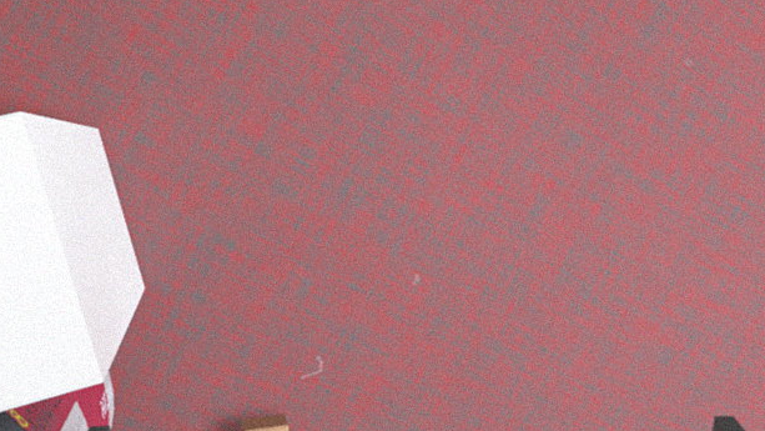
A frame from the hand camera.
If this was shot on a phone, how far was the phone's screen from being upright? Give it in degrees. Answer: 78°
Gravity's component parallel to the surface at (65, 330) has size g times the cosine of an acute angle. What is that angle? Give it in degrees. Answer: 90°
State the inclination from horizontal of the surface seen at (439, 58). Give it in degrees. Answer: 0°
